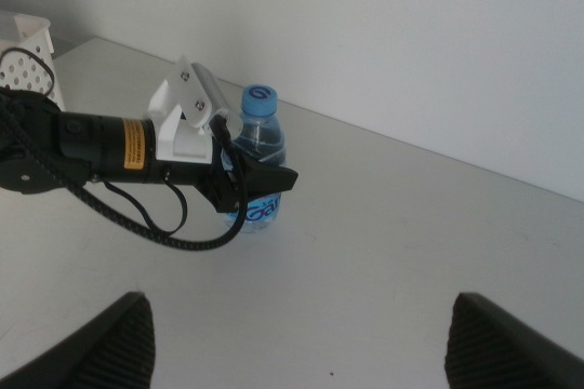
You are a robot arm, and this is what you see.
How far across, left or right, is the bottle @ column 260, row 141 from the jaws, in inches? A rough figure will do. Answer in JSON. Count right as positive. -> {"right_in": -1}
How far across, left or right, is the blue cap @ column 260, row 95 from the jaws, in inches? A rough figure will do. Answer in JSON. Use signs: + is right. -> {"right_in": -1}
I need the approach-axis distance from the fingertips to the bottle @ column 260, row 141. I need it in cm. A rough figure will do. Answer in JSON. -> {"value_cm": 35}
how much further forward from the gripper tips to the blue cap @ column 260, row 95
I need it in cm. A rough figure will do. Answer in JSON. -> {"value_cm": 36}
